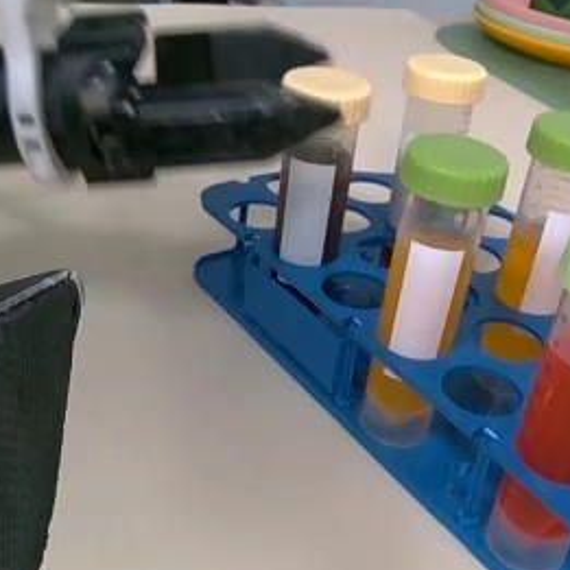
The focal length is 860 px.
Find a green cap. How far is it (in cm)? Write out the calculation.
Pixel: (450, 169)
Opposite edges: (405, 158), (505, 183)
Apparent span = √((505 − 405)² + (183 − 158)²) = 103 px
Real span ≈ 3.4 cm
Depth = focal length × real span / apparent span = 860 × 3.4 / 103 = 28.4 cm
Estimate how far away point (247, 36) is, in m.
0.368
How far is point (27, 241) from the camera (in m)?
0.439
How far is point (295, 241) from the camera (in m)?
0.355
